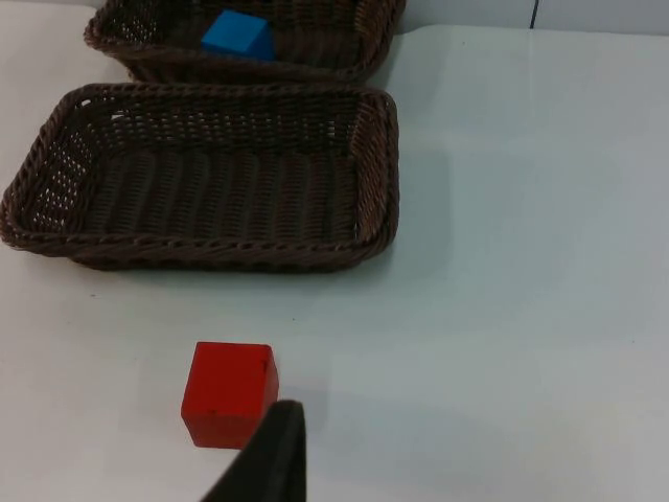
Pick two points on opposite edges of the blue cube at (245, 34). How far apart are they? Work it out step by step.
Physical size ≈ 6.0 cm
Opposite edges: (209, 29), (272, 39)
Size in pixels = √((272 - 209)² + (39 - 29)²) = 64 px
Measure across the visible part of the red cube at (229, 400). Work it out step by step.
Physical size ≈ 6.7 cm
Opposite edges: (227, 448), (233, 345)
Size in pixels = √((233 - 227)² + (448 - 345)²) = 103 px
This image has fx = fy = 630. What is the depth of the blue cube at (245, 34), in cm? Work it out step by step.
Distance = focal length × physical size / size in pixels = 630 × 6.0 / 64 = 59.1 cm
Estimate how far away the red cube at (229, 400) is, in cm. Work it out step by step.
Distance = focal length × physical size / size in pixels = 630 × 6.7 / 103 = 41.0 cm
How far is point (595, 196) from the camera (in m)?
0.541
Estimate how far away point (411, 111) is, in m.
0.627
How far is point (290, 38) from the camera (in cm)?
69.2
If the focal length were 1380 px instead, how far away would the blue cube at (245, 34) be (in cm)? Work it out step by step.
Distance = focal length × physical size / size in pixels = 1380 × 6.0 / 64 = 129.4 cm
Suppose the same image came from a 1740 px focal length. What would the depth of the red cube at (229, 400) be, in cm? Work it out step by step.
Distance = focal length × physical size / size in pixels = 1740 × 6.7 / 103 = 113.2 cm
